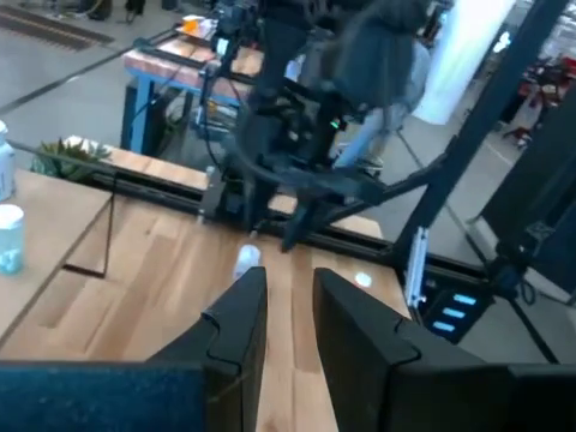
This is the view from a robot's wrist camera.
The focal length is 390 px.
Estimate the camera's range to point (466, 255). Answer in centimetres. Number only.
286
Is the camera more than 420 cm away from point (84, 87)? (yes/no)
no
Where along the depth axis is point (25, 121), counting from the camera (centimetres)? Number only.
234
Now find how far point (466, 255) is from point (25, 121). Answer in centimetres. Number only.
311
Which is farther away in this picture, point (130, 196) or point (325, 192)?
point (130, 196)
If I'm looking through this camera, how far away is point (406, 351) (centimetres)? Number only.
6
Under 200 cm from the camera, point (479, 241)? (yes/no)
no
